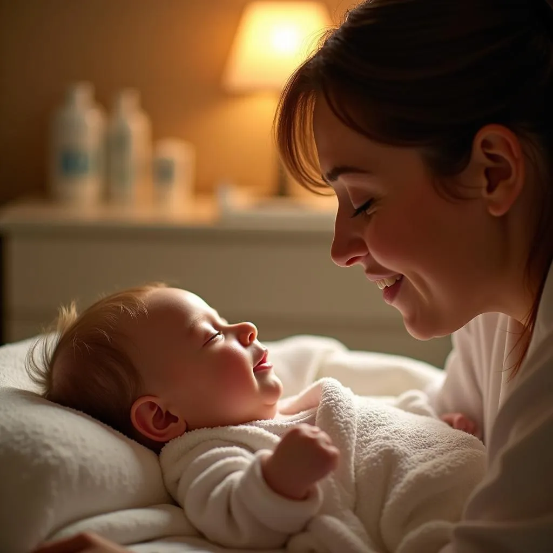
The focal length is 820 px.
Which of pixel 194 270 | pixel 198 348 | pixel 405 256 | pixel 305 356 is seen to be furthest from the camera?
pixel 194 270

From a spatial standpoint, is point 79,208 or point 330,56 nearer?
point 330,56

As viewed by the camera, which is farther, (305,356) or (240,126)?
(240,126)

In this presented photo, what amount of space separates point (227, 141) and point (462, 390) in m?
1.64

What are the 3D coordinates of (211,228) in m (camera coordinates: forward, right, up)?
(2.12, -0.17, 0.12)

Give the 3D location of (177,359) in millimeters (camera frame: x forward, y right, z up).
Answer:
(1025, -123, -103)

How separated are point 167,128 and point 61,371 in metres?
1.72

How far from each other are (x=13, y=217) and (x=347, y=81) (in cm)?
152

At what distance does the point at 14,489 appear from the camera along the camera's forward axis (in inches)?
32.6

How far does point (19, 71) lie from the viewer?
102 inches

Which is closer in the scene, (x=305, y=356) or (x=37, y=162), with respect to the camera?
(x=305, y=356)

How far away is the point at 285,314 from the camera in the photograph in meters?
2.18

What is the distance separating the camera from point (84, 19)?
8.42ft

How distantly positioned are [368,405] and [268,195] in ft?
5.01

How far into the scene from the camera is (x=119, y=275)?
7.09ft

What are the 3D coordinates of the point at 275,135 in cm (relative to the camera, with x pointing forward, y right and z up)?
(105, 0, 18)

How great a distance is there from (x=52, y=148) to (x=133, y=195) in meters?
0.27

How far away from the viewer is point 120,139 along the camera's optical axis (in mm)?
2391

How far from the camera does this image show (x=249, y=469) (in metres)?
0.85

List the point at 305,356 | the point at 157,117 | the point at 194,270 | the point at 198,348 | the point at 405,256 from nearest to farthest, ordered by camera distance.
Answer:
the point at 405,256 < the point at 198,348 < the point at 305,356 < the point at 194,270 < the point at 157,117

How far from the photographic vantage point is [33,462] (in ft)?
2.78

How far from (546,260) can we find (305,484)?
0.34 metres

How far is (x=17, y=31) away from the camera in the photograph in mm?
2568
